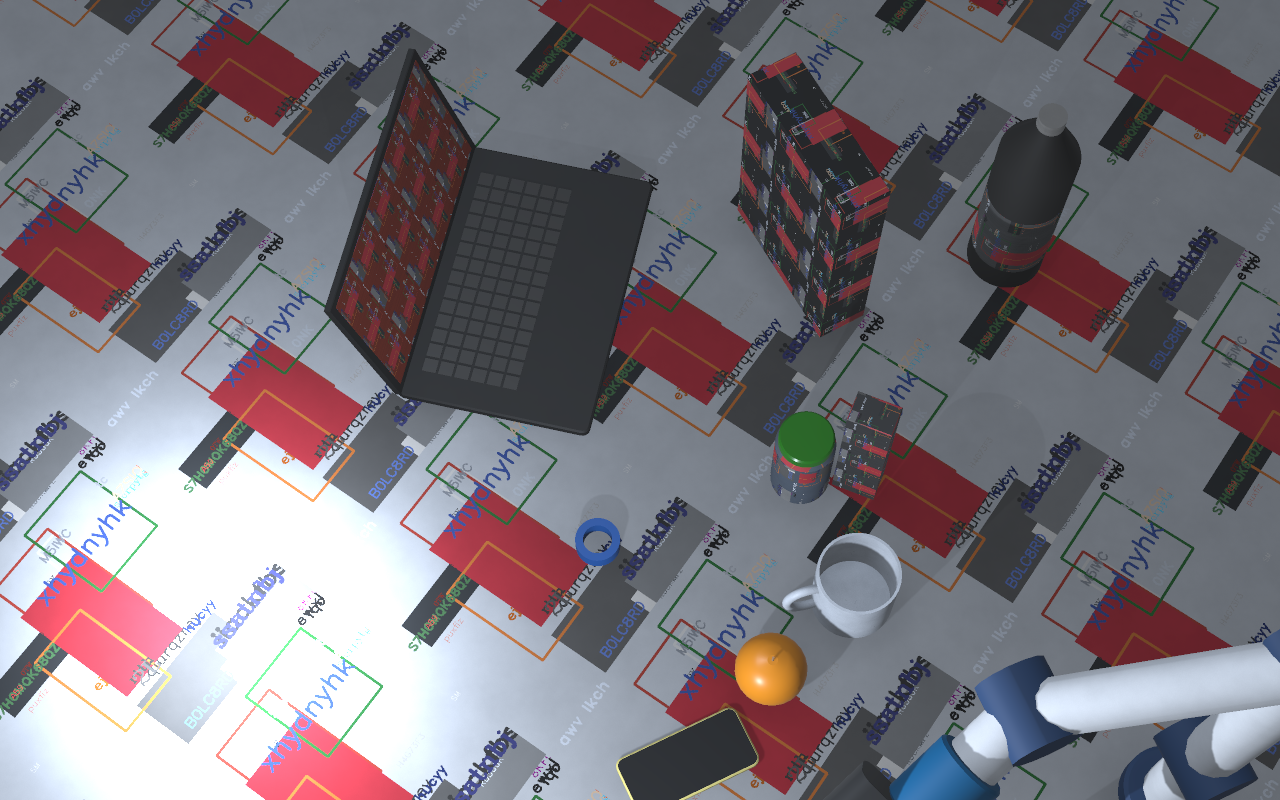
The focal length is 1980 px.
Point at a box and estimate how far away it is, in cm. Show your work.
Location: (866, 444)
Endpoints: (842, 438), (889, 452)
Size in pixels = √((889 − 842)² + (452 − 438)²) = 49 px
True size ≈ 5.1 cm
Distance = focal length × true size ÷ size in pixels = 1980 × 5.1 ÷ 49 = 206.1 cm
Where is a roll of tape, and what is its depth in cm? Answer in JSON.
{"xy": [594, 527], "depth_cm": 217.3}
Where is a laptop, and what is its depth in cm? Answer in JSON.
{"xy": [484, 268], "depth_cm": 229.9}
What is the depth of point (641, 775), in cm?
207.2
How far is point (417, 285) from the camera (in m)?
2.25
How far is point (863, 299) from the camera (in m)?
2.24
